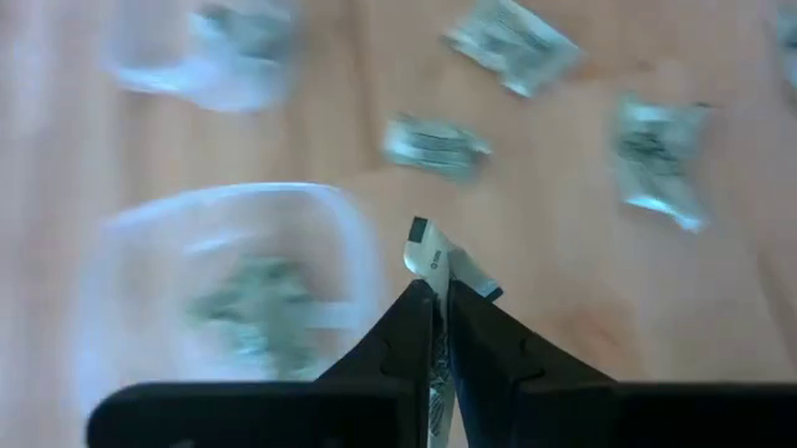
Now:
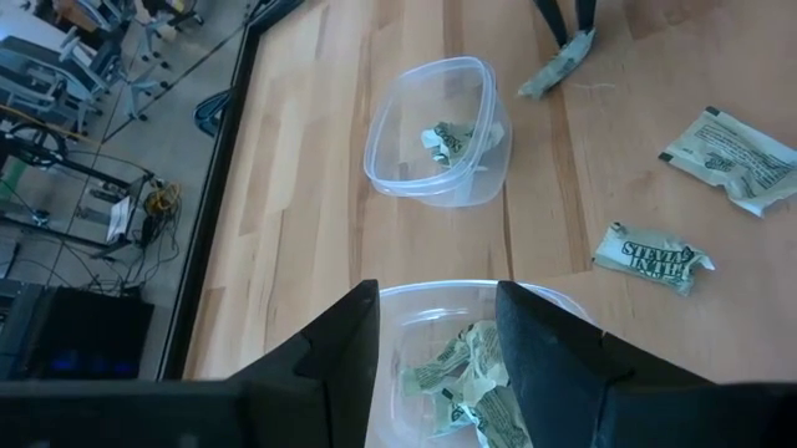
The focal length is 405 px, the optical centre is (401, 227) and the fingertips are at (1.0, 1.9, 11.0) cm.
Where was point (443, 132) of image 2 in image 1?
[216, 13]
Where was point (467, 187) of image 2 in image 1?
[253, 83]
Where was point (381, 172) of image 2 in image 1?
[130, 60]
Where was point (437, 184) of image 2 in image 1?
[208, 73]
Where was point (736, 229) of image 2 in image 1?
[507, 111]
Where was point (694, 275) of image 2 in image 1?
[473, 161]
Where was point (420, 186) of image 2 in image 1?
[181, 75]
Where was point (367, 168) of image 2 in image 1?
[110, 56]
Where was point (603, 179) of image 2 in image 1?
[393, 68]
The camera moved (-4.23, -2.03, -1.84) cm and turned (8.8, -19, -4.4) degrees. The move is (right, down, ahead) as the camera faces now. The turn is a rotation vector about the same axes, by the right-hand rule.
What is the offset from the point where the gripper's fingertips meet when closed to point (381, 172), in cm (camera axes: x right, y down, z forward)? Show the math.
Same point in image 1: (130, 60)
Lens distortion: small
Without the rotation = (130, 60) rotated by (-8.8, 19, 4.4) degrees = (310, 134)
Parallax in x = 310 - 381 = -71 px
Pixels from centre = 310 - 401 = -91 px
Depth = (focal length · move right - pixels from centre · move ahead) / parallax = (405 · (-4.23) - (-91) · (-1.84)) / (-71) = (-1713.15 - 167.44) / (-71) = -1880.59 / (-71) = 26.5 cm
Right of the camera = (x - centre x) · depth / focal length = (381 - 401) · 26.5 / 405 = -1.3 cm
Down from the camera = (y - centre y) · depth / focal length = (172 - 227) · 26.5 / 405 = -3.6 cm
From the fingertips = (right, down, depth) - fingertips = (-1.3, -3.6, 26.5) - (1.0, 1.9, 11.0) = (-2.3, -5.5, 15.5) cm
Between the fingers? no
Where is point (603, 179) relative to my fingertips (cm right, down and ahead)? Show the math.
Same point in image 1: (393, 68)
Lens distortion: small
Without the rotation = (393, 68) rotated by (-8.8, 19, 4.4) degrees = (539, 135)
Parallax in x = 539 - 603 = -64 px
Pixels from centre = 539 - 401 = 138 px
Depth = (focal length · move right - pixels from centre · move ahead) / parallax = (405 · (-4.23) - 138 · (-1.84)) / (-64) = (-1713.15 - (-253.92)) / (-64) = -1459.23 / (-64) = 22.8 cm
Right of the camera = (x - centre x) · depth / focal length = (603 - 401) · 22.8 / 405 = 11.4 cm
Down from the camera = (y - centre y) · depth / focal length = (179 - 227) · 22.8 / 405 = -2.7 cm
From the fingertips = (right, down, depth) - fingertips = (11.4, -2.7, 22.8) - (1.0, 1.9, 11.0) = (10.4, -4.6, 11.8) cm
Between the fingers? no
